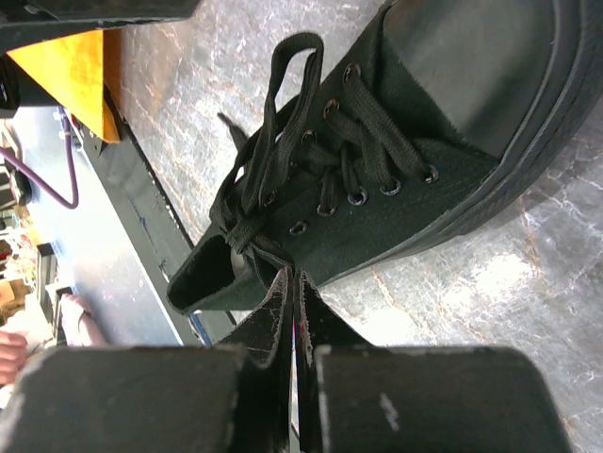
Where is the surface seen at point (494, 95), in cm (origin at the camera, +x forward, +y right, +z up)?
(10.9, 5.8, 3.9)

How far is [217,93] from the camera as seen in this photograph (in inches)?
10.61

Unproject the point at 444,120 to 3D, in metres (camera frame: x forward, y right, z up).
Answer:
(0.121, 0.048, 0.035)

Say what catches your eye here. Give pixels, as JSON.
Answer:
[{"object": "laces", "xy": [282, 122]}]

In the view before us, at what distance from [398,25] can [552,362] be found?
15.3cm

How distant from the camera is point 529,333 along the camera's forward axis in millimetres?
162

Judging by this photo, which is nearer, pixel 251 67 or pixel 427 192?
pixel 427 192

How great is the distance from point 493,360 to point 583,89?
0.10 m

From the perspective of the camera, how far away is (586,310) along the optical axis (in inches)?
5.73

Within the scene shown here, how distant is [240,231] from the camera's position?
0.547 feet

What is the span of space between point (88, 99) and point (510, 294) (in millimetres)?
387

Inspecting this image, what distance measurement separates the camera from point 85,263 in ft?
2.04

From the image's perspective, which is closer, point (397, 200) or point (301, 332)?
point (301, 332)

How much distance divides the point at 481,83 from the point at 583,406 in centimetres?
14.3

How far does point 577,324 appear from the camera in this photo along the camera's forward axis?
0.488ft

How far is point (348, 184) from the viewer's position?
0.15 metres

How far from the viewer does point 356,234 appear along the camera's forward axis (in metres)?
0.17
